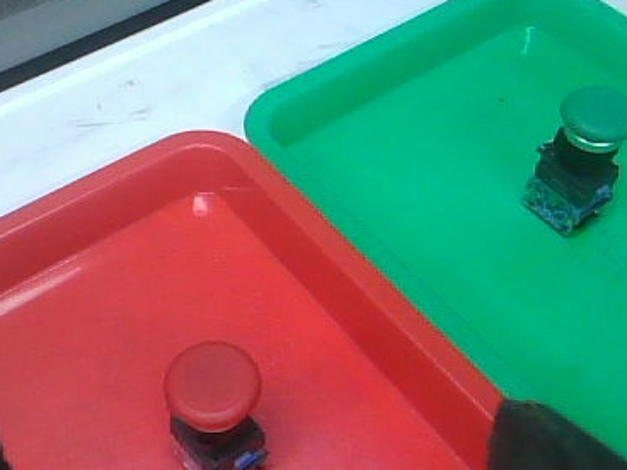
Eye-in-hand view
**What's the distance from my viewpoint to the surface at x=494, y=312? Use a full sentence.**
Along the camera's viewing axis, the surface at x=494, y=312 is 43.9 centimetres out.

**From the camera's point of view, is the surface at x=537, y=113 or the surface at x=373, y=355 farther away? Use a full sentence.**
Checking the surface at x=373, y=355 against the surface at x=537, y=113, the farther from the camera turns out to be the surface at x=537, y=113.

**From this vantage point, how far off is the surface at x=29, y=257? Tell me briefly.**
The surface at x=29, y=257 sits 43.5 centimetres from the camera.

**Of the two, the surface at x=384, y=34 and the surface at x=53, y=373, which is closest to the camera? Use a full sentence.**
Between the surface at x=384, y=34 and the surface at x=53, y=373, the lens is nearest to the surface at x=53, y=373.

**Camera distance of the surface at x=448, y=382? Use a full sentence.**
The distance from the camera to the surface at x=448, y=382 is 37.8 centimetres.

